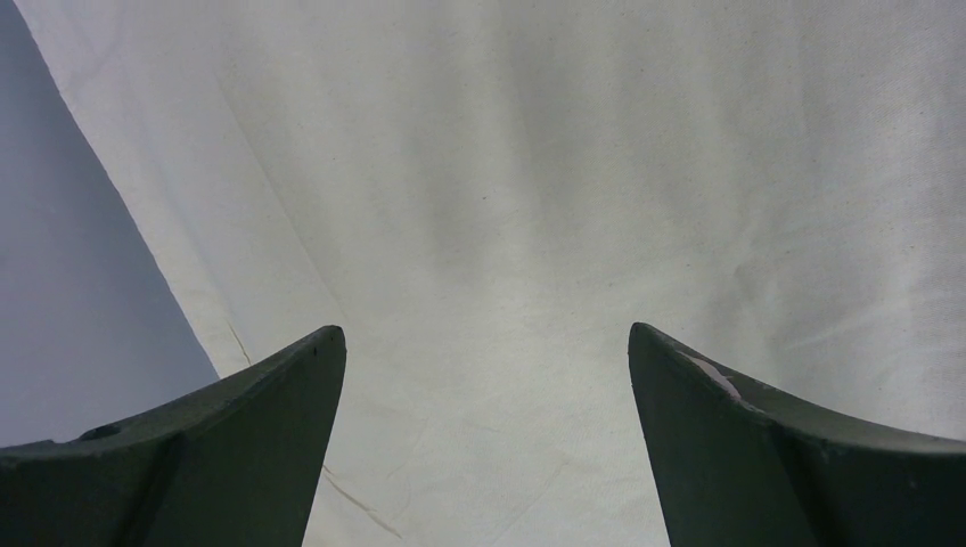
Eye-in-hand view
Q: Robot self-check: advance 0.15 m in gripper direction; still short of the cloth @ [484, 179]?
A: no
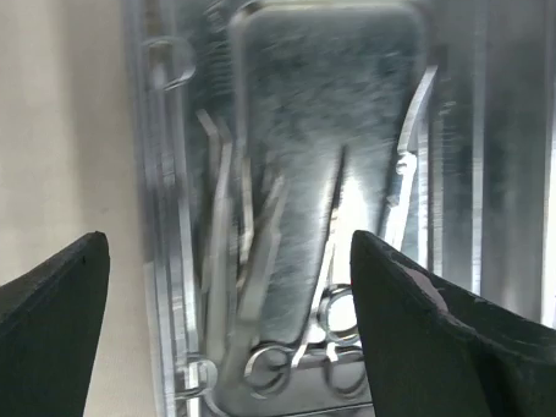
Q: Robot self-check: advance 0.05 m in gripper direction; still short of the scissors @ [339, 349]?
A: no
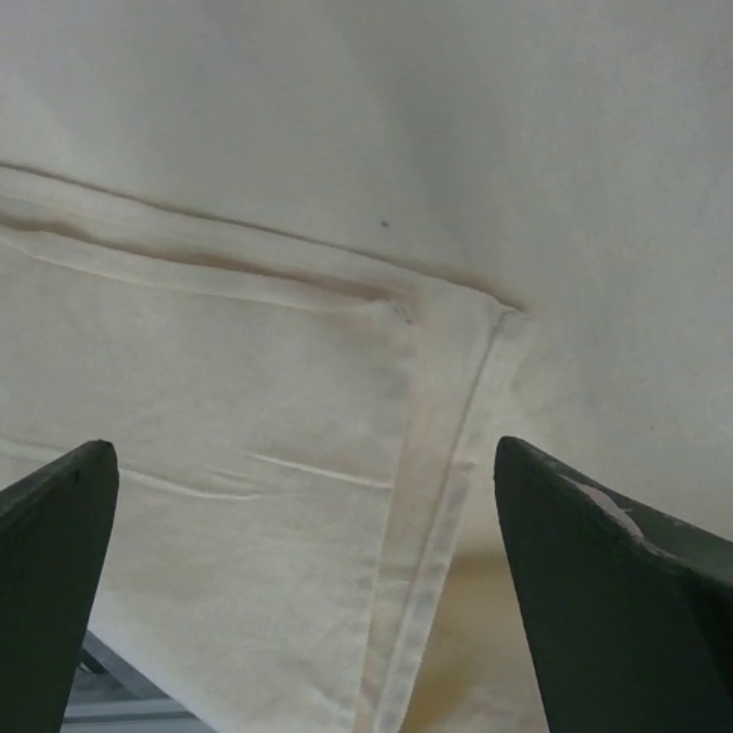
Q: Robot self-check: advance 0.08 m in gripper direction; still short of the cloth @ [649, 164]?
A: no
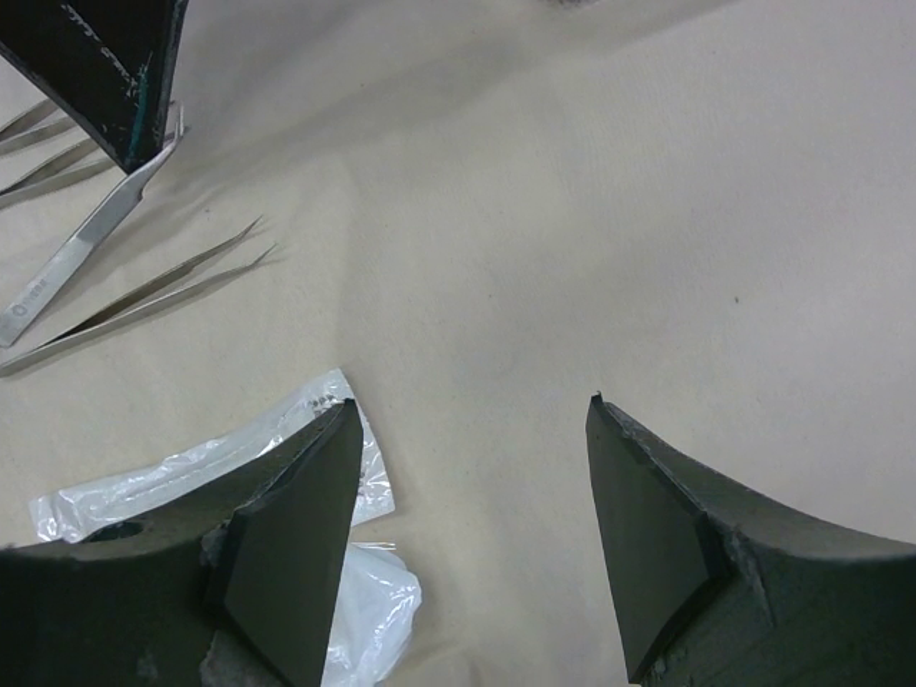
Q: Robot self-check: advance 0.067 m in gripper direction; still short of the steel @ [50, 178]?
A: yes
